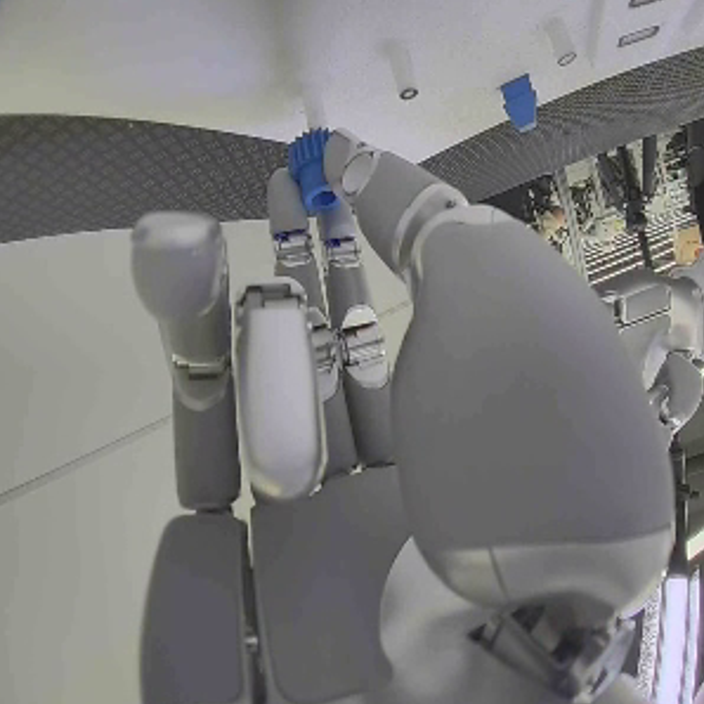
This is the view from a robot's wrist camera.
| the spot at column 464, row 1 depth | 81 mm |
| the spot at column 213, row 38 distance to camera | 78 mm |
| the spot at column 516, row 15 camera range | 88 mm |
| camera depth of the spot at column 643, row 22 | 73 mm |
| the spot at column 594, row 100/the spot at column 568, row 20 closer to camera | The spot at column 568, row 20 |
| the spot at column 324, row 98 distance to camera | 130 mm |
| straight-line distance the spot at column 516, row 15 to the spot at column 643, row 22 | 74 mm |
